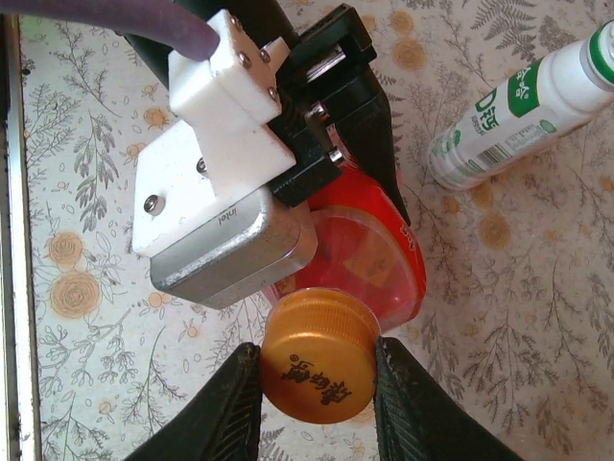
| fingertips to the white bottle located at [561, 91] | 6.2 in right; 1.8 in up; 7.1 in forward |
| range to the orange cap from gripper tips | 0.5 in |
